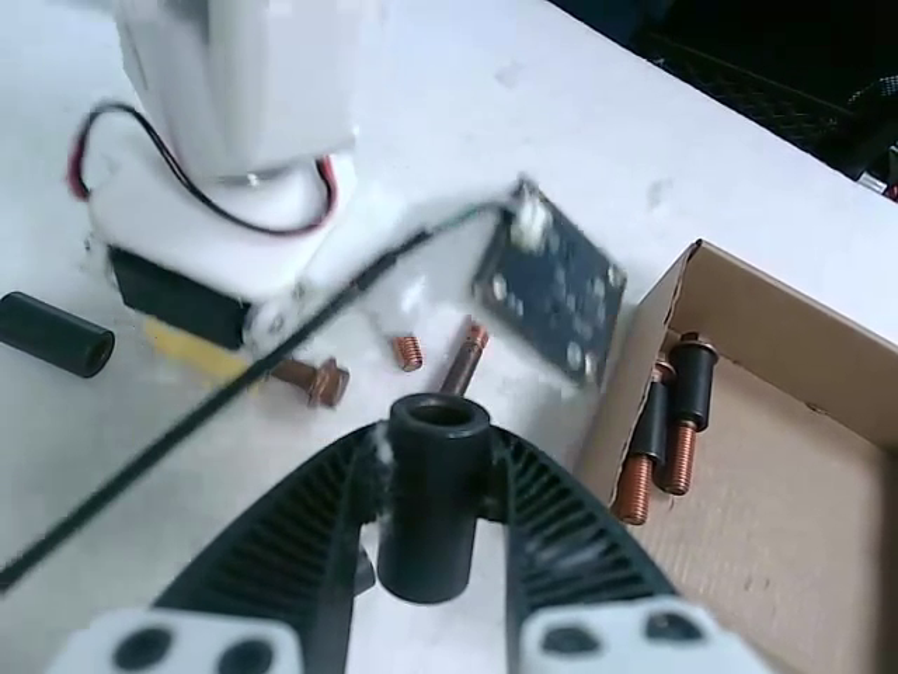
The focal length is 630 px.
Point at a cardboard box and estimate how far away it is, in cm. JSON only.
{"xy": [780, 539], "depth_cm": 26.1}
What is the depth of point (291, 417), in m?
0.23
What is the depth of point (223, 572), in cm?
8.5
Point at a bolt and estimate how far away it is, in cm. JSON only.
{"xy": [693, 357], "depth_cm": 27.6}
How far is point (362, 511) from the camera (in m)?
0.11
